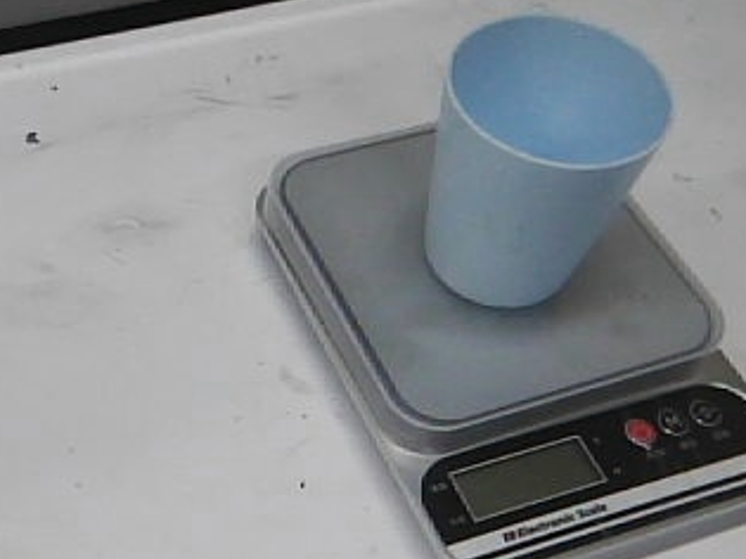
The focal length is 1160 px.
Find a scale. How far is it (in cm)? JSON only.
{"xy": [564, 437], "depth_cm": 42.8}
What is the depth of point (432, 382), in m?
0.419
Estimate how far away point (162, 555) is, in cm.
41.3
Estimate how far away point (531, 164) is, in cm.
36.5
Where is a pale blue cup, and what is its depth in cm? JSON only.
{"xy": [552, 105], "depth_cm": 42.3}
